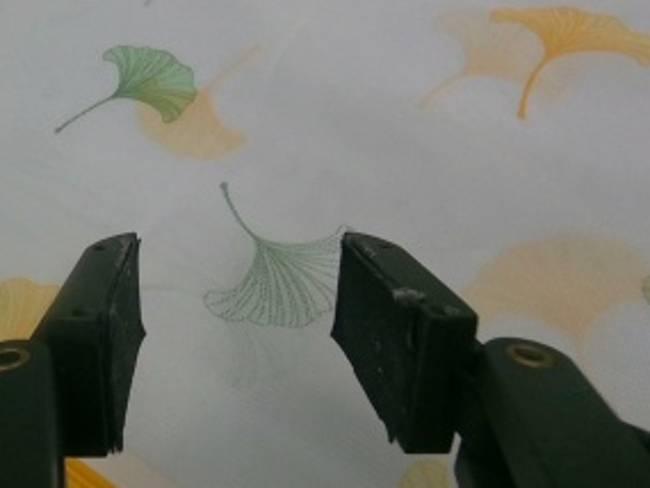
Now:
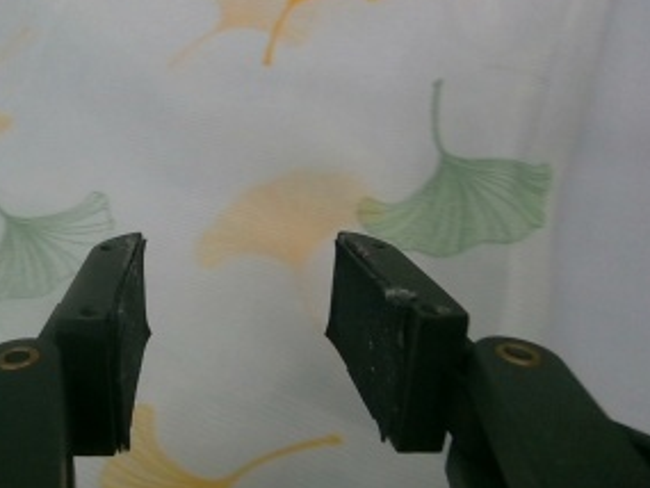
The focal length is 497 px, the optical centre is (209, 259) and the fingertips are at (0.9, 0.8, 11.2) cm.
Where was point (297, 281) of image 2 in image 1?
[577, 349]
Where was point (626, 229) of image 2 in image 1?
out of view
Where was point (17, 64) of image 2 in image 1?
[246, 81]
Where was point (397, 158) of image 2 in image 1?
out of view
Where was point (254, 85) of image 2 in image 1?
[508, 137]
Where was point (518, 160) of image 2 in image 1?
out of view
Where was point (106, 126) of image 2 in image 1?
[350, 158]
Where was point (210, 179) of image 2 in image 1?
[469, 229]
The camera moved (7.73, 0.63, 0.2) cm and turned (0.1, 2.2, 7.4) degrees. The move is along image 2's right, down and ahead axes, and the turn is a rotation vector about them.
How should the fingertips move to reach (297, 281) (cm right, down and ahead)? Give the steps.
Same point in image 1: (577, 349)
Lens distortion: small
Without the rotation = (577, 349) rotated by (-0.1, -2.2, -7.4) degrees = (557, 302)
Shift in x = 557 - 297 = 260 px
Pixels from centre = 557 - 209 = 348 px
Depth = (focal length * move right - pixels from centre * move ahead) / shift = (497 * 7.73 - 348 * 0.2) / 260 = (3841.81 - 69.6) / 260 = 3772.21 / 260 = 14.5 cm
Right of the camera = (x - centre x) * depth / focal length = (297 - 209) * 14.5 / 497 = 2.6 cm
Down from the camera = (y - centre y) * depth / focal length = (281 - 259) * 14.5 / 497 = 0.6 cm
Offset = (right, down, depth) - fingertips = (2.6, 0.6, 14.5) - (0.9, 0.8, 11.2) = (1.7, -0.2, 3.3) cm
Between the fingers? no
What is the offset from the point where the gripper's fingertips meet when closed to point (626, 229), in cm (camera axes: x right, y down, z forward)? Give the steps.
Same point in image 1: out of view, so can't triangulate
Depth: about 13.3 cm
Right of the camera = (x - centre x) * depth / focal length = (626 - 209) * 13.3 / 497 = 11.2 cm
Down from the camera = (y - centre y) * depth / focal length = (229 - 259) * 13.3 / 497 = -0.8 cm
Offset = (right, down, depth) - fingertips = (11.2, -0.8, 13.3) - (0.9, 0.8, 11.2) = (10.3, -1.6, 2.1) cm
Between the fingers? no
